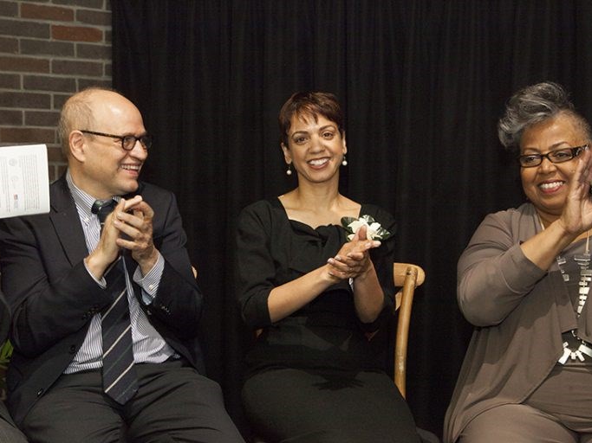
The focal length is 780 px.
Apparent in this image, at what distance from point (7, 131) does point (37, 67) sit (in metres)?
0.31

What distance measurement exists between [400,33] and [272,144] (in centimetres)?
70

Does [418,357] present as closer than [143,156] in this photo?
No

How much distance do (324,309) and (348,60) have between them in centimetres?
116

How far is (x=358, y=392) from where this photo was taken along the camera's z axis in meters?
2.38

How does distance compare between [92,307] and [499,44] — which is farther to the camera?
[499,44]

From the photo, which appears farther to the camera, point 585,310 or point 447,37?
point 447,37

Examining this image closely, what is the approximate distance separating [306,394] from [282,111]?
0.99m

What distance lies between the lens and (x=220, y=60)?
10.8 feet

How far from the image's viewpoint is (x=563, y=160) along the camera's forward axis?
8.08 feet

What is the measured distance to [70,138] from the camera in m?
2.49

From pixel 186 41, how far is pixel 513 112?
142 centimetres

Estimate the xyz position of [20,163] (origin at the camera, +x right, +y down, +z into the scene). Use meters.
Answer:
(-0.71, -0.15, 2.02)

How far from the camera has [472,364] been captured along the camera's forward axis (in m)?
2.50

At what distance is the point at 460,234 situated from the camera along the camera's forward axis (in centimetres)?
320

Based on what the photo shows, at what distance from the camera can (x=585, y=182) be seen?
87.8 inches

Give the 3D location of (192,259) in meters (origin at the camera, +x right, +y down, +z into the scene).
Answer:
(-0.44, 0.16, 3.34)

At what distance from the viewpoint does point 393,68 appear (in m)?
3.21

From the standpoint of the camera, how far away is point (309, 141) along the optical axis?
8.70ft

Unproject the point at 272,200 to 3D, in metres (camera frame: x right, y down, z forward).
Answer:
(-0.08, -0.07, 2.72)

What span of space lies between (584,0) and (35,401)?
2.50 m
